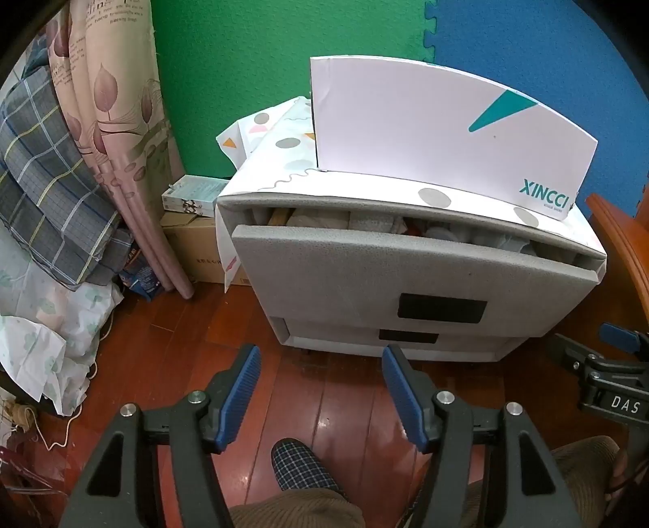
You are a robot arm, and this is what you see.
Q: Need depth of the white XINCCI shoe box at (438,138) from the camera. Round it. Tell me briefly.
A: 18 cm or so.
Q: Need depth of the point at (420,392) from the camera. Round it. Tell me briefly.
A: 8 cm or so.
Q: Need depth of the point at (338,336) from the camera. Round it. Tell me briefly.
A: 46 cm or so.
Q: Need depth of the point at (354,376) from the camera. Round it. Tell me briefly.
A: 56 cm or so.
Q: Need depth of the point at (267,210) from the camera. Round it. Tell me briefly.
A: 30 cm or so.
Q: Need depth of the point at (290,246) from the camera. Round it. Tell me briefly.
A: 23 cm or so.
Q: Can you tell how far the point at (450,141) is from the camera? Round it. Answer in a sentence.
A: Its depth is about 18 cm.
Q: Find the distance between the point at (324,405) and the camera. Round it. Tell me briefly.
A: Roughly 52 cm.
